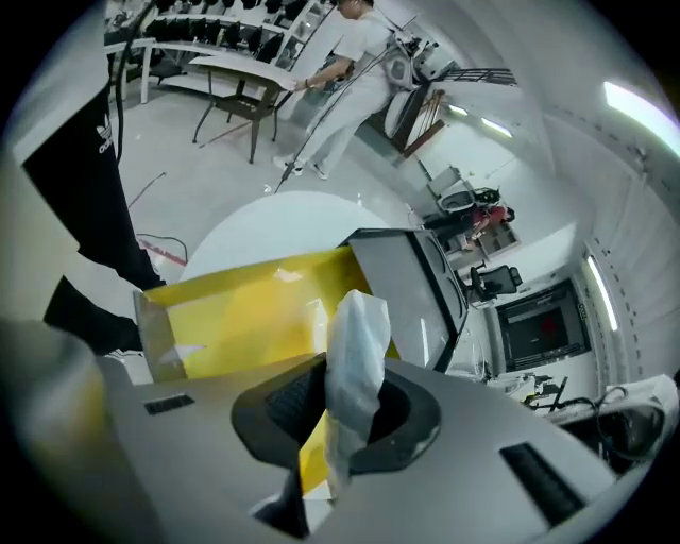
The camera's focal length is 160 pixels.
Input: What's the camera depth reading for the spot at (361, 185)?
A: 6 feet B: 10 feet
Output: A: 6 feet
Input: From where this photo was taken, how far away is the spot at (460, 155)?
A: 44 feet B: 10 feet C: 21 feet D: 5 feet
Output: B: 10 feet
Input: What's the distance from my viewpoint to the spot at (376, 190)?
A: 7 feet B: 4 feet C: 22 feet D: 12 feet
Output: A: 7 feet
